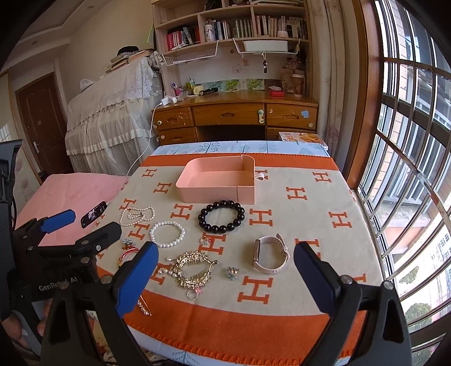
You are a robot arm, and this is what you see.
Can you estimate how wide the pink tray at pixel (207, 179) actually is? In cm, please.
I'd estimate 18.5 cm.

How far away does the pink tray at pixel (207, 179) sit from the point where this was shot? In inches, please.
It's about 17.8 in away.

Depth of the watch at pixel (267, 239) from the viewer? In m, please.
I'd estimate 0.287 m.

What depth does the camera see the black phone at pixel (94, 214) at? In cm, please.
The camera is 60.5 cm from the black phone at pixel (94, 214).

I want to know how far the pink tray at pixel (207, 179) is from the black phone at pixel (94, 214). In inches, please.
22.6 in or so.

